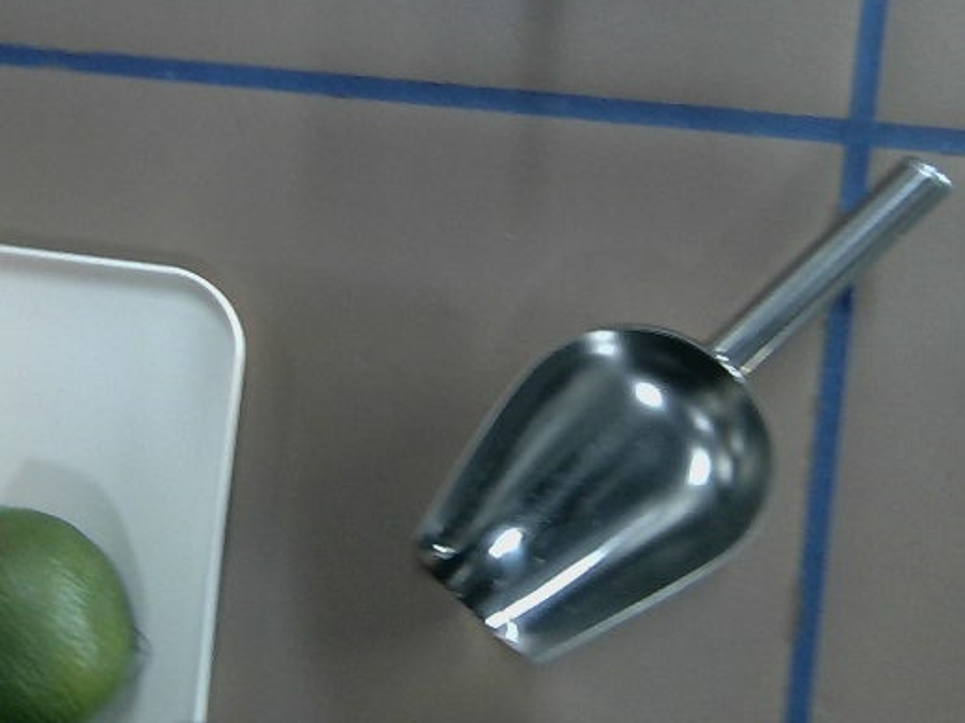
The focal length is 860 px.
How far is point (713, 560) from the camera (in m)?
0.32
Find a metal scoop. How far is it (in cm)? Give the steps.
Location: (614, 476)
Edge pixels: (475, 614), (926, 163)
Size in pixels = sqrt((926 - 475)**2 + (614 - 163)**2) = 638 px
True size ~ 23.8 cm
Depth = focal length * true size / size in pixels = 860 * 23.8 / 638 = 32.1 cm
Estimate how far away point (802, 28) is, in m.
0.35
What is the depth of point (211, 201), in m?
0.38
